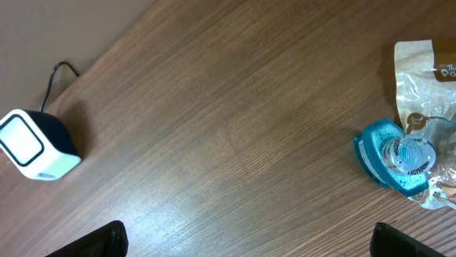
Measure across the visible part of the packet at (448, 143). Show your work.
Real size: about 21.0 cm
Opposite edges: (448, 38), (448, 205)
Size in the image = 205 - 38 = 167 px
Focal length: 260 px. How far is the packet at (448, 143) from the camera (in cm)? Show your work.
Depth = focal length * real size / size in the image = 260 * 21.0 / 167 = 32.7 cm
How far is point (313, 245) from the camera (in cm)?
36.9
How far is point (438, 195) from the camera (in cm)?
30.8
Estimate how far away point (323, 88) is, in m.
0.385
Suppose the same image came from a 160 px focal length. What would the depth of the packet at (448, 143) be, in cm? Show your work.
Depth = focal length * real size / size in the image = 160 * 21.0 / 167 = 20.1 cm
